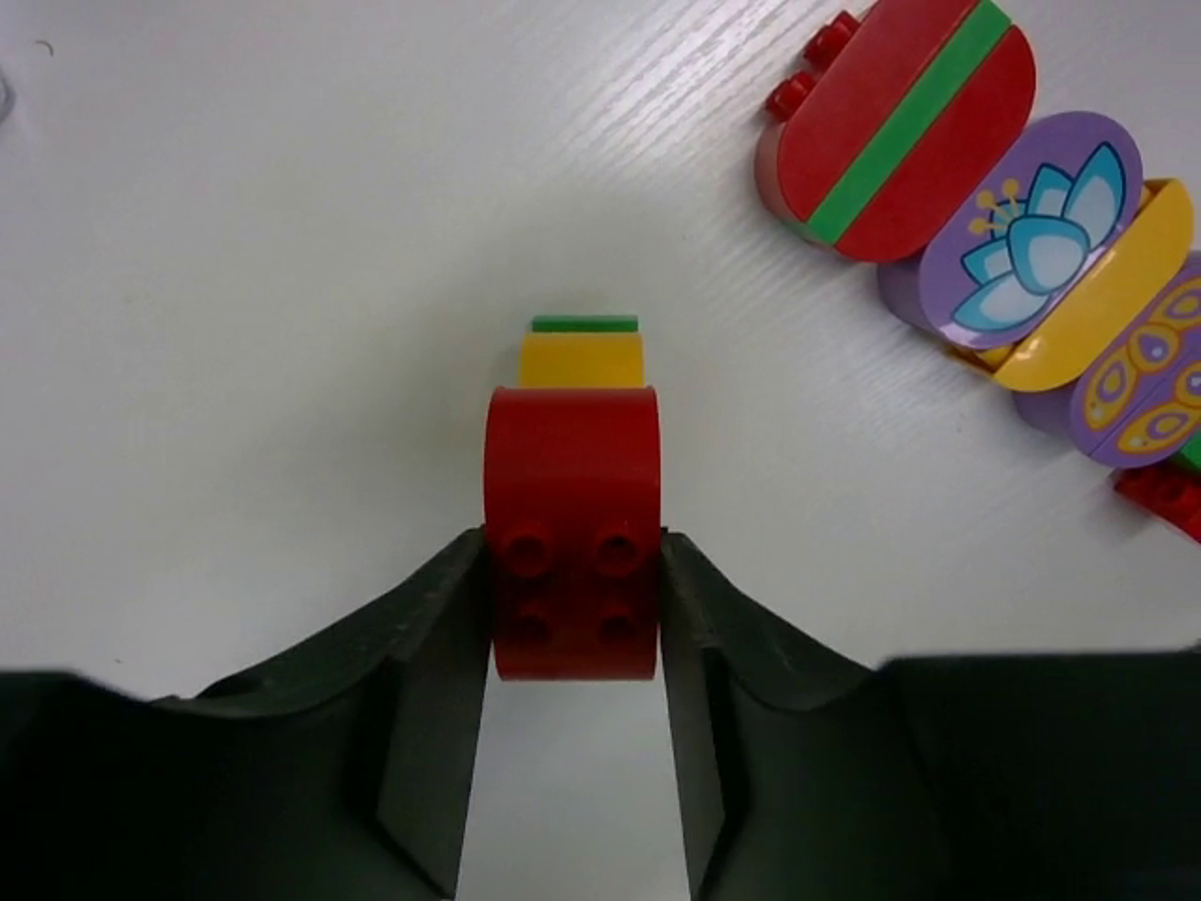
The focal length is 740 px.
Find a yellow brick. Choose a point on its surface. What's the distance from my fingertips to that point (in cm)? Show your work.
Where the fingertips would meet: at (574, 543), depth ≈ 14.9 cm
Yellow brick: at (556, 357), depth ≈ 17.7 cm
Forward = object depth − fingertip depth = 17.7 − 14.9 = 2.8 cm
Right of the fingertips ≈ -0.6 cm
Down from the fingertips ≈ -4.1 cm
Distance = √(forward² + right² + down²) = √(2.8² + (-0.6)² + (-4.1)²) = 5.0 cm
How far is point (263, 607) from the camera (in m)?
0.26
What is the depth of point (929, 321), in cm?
19.2
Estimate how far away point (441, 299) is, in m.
0.22
